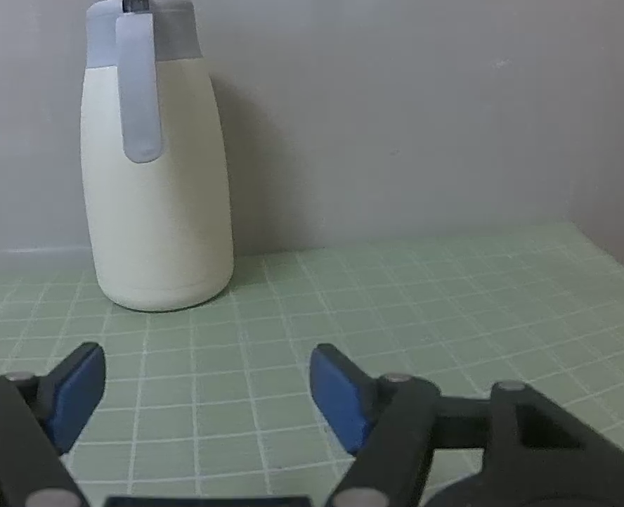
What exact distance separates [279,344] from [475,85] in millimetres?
383

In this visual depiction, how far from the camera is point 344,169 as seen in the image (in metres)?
0.57

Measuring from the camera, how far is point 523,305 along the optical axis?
1.486 feet

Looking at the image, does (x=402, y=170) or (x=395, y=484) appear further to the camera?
(x=402, y=170)

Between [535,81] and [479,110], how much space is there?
0.09 meters

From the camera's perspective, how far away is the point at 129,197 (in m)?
0.41

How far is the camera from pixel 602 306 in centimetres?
44.4

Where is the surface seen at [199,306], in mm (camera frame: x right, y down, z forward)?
(-100, 48, 460)

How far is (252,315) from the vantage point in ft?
1.47

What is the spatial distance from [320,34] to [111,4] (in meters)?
0.23

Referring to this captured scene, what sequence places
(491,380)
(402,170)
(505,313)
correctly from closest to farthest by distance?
(491,380) < (505,313) < (402,170)

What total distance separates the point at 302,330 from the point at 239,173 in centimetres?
20.8

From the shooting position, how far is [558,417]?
83 mm

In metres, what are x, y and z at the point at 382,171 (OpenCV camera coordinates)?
(0.081, -0.091, 0.584)

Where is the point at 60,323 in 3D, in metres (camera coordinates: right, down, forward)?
(-0.220, 0.064, 0.422)

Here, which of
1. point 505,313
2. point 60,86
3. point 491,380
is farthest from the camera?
point 60,86

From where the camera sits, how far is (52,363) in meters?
0.36

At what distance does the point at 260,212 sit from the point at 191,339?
203mm

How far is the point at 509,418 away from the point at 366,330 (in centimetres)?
34.1

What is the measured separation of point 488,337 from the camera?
40.7cm

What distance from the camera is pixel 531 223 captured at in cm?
65.0

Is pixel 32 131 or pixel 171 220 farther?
pixel 32 131
